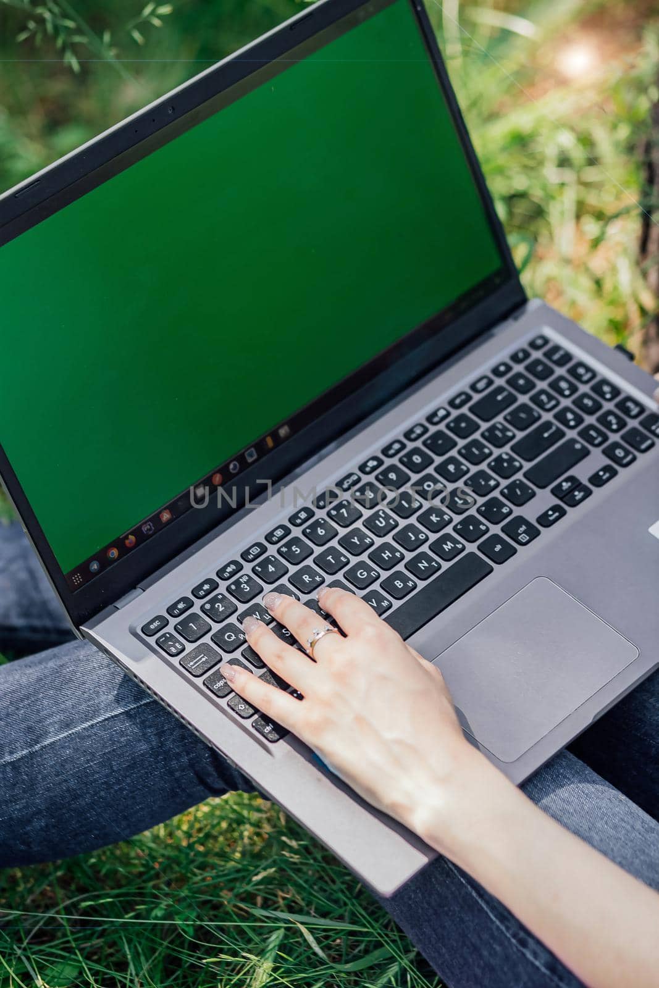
Query: How much distance separates the camera from the black key at (439, 595)? Roughly is fine.
Result: Maybe 83cm.
Query: Looking at this photo, what's the depth of the surface at (346, 120)? Roughly is fine.
Result: Its depth is about 85cm.
Query: Depth reading at the shift key at (556, 462)? Roughly is fine.
Result: 89cm.
Query: Estimate depth: the surface at (41, 497). Roughly is fine.
Result: 80cm.
Query: Let me know the depth of the surface at (131, 643). Roughly is fine.
Result: It's 81cm away.
Query: Estimate depth: the surface at (134, 790). Roughly is fine.
Result: Maybe 87cm.
